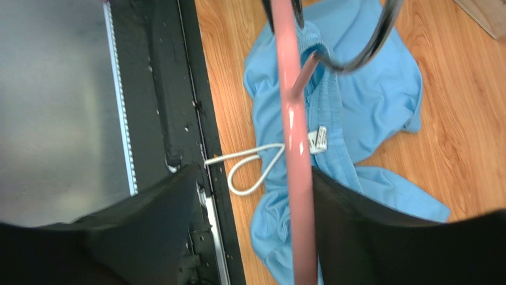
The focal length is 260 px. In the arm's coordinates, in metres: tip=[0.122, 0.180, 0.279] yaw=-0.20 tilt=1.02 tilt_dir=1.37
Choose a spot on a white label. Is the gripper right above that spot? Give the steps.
White label: pixel (319, 139)
Going straight down, the gripper lands at: (250, 175)
Error right in the picture ≈ 0.098 m
Error up in the picture ≈ 0.049 m
Picture right, in the arm's axes = (cos(yaw), sin(yaw)) = (cos(-0.20), sin(-0.20)) = (0.980, -0.199)
Picture up, in the arm's axes = (-sin(yaw), cos(yaw)) = (0.199, 0.980)
Move = error right · picture right + error up · picture up = 0.098 · (0.980, -0.199) + 0.049 · (0.199, 0.980) = (0.106, 0.029) m
Target = tip + move = (0.122, 0.180) + (0.106, 0.029) = (0.228, 0.209) m
Length of the move = √(0.106² + 0.029²) = 0.110 m
Lined up (within 0.02 m)? 0.110 ≥ 0.02, so no
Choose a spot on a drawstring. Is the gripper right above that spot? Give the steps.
Drawstring: pixel (238, 155)
Going straight down, the gripper lands at: (250, 175)
Error right in the picture ≈ -0.019 m
Error up in the picture ≈ 0.032 m
Picture right, in the arm's axes = (cos(yaw), sin(yaw)) = (cos(-0.20), sin(-0.20)) = (0.980, -0.199)
Picture up, in the arm's axes = (-sin(yaw), cos(yaw)) = (0.199, 0.980)
Move = error right · picture right + error up · picture up = -0.019 · (0.980, -0.199) + 0.032 · (0.199, 0.980) = (-0.012, 0.035) m
Target = tip + move = (0.122, 0.180) + (-0.012, 0.035) = (0.110, 0.215) m
Length of the move = √((-0.012)² + 0.035²) = 0.037 m
Lined up (within 0.02 m)? 0.037 ≥ 0.02, so no
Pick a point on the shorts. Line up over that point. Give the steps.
Shorts: pixel (362, 101)
Going straight down, the gripper lands at: (250, 175)
Error right in the picture ≈ 0.186 m
Error up in the picture ≈ 0.119 m
Picture right, in the arm's axes = (cos(yaw), sin(yaw)) = (cos(-0.20), sin(-0.20)) = (0.980, -0.199)
Picture up, in the arm's axes = (-sin(yaw), cos(yaw)) = (0.199, 0.980)
Move = error right · picture right + error up · picture up = 0.186 · (0.980, -0.199) + 0.119 · (0.199, 0.980) = (0.206, 0.080) m
Target = tip + move = (0.122, 0.180) + (0.206, 0.080) = (0.328, 0.260) m
Length of the move = √(0.206² + 0.080²) = 0.221 m
Lined up to begin with (within 0.02 m)? 0.221 ≥ 0.02, so no
